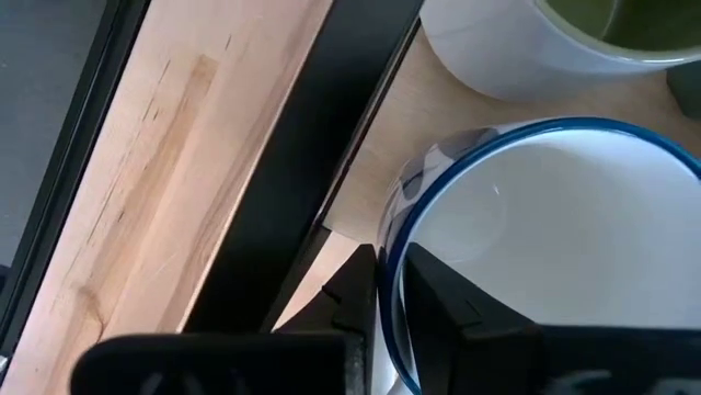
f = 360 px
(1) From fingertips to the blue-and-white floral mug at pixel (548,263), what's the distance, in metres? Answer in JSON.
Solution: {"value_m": 0.086}
